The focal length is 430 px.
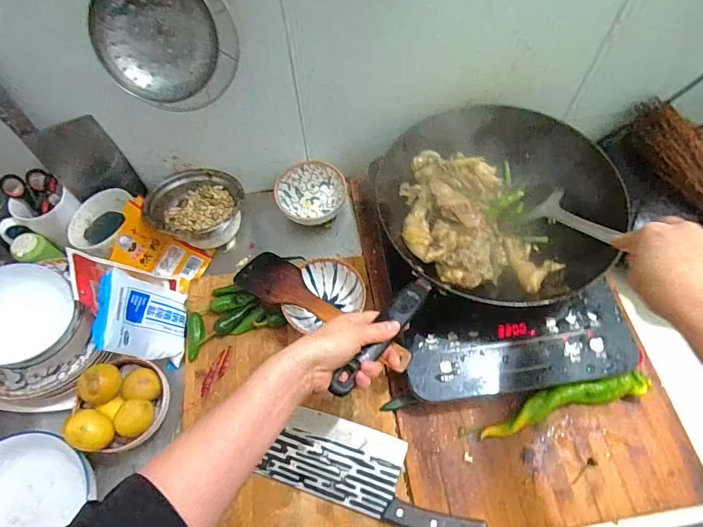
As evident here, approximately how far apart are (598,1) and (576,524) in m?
0.657

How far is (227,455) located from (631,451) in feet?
1.641

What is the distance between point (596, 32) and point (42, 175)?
82.1 cm

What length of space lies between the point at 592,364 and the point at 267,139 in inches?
22.22

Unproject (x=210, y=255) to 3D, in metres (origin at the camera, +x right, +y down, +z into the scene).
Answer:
(-0.234, -0.013, 0.708)

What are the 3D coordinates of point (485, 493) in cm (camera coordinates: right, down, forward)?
(16.4, 28.1, 52.1)

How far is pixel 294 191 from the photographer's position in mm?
742

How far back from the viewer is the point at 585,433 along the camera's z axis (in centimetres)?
54.8

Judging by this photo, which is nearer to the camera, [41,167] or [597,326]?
[597,326]

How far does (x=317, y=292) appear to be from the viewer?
2.085ft

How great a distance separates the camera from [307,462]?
0.534 metres

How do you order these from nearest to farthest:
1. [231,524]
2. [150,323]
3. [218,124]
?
1. [231,524]
2. [150,323]
3. [218,124]

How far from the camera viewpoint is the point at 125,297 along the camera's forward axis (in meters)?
0.556

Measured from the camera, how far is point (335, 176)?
0.728 m

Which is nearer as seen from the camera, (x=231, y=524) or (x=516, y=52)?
(x=231, y=524)

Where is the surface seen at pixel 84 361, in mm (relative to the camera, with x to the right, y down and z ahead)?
(-368, 135, 587)

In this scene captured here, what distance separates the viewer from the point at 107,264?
58.7 cm

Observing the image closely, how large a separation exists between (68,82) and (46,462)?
0.543 m

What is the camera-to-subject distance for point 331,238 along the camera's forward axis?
28.55 inches

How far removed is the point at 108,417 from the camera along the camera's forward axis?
1.694 feet

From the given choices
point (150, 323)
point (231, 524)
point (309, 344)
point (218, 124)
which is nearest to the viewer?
point (309, 344)

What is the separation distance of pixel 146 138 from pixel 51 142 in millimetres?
134

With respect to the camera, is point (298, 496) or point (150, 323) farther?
point (150, 323)
